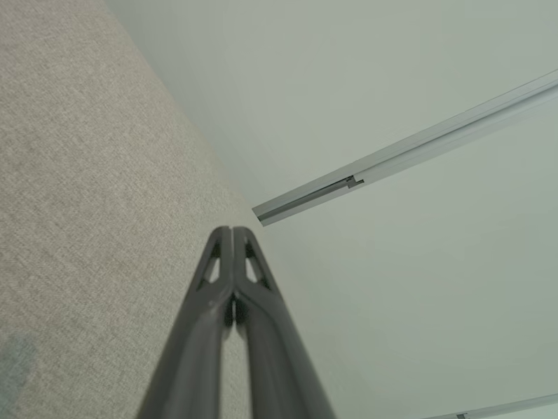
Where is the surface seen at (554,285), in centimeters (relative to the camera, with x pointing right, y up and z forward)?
(68.1, -18.8, 90.6)

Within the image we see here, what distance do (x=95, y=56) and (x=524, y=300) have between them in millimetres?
1087

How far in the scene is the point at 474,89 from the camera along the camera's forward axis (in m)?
0.662

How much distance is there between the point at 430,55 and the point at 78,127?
61.9cm

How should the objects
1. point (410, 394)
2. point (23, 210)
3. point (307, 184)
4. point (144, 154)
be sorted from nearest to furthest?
point (23, 210), point (144, 154), point (307, 184), point (410, 394)

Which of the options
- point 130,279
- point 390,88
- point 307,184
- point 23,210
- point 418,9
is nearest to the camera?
point 23,210

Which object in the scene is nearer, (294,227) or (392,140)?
(392,140)

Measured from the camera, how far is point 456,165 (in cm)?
75.1

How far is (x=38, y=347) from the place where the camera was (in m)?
0.129

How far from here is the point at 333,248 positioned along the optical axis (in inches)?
34.49

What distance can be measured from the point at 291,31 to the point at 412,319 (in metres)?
0.804

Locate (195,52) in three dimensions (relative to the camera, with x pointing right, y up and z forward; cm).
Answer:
(-15.4, 28.7, 62.0)

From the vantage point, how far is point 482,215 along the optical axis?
810mm

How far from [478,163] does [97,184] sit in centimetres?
76.0

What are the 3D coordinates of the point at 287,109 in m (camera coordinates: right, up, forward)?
(0.015, 0.195, 0.679)

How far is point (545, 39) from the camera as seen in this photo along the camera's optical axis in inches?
24.28

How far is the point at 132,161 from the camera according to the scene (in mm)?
231

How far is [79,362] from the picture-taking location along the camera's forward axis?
142 mm

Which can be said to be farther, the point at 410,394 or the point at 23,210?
the point at 410,394

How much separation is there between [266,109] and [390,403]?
1081 mm

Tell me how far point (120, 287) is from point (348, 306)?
34.52 inches

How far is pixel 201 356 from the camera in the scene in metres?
0.062

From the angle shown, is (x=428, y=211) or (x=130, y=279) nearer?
(x=130, y=279)
